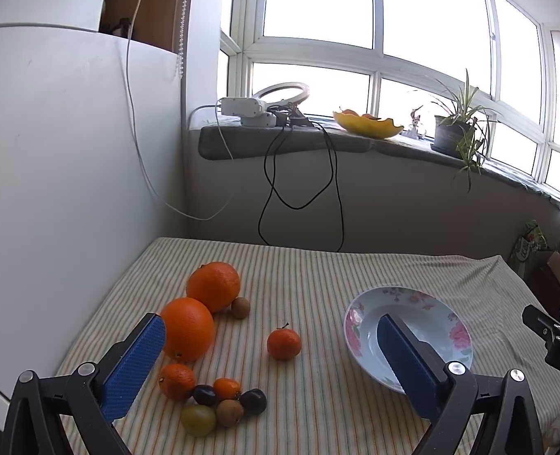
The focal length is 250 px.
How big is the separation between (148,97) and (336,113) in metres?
0.481

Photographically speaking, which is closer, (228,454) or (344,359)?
(228,454)

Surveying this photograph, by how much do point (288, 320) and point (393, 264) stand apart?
23.9 cm

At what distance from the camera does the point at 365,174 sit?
22.87 inches

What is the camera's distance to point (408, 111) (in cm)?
115.2

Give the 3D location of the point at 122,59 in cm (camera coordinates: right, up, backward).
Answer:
(-24.4, 27.2, -27.2)

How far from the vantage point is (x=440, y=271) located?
0.406m

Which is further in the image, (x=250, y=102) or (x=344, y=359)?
(x=250, y=102)

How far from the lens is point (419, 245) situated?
0.658 m

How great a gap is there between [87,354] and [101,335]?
3.5cm

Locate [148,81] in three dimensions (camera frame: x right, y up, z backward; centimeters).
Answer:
(-24.2, 27.9, -36.6)

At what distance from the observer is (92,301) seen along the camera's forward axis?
0.270m

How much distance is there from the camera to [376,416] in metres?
0.181

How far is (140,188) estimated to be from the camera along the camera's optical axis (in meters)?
0.403

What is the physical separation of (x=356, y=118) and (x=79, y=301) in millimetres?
673

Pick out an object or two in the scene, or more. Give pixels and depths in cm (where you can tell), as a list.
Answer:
- flowered white plate [457,334]: 23.9 cm
- white wall panel [43,174]
- small tangerine [284,343]: 23.9 cm

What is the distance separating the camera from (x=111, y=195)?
0.320 m

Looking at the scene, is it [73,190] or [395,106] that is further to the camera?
[395,106]
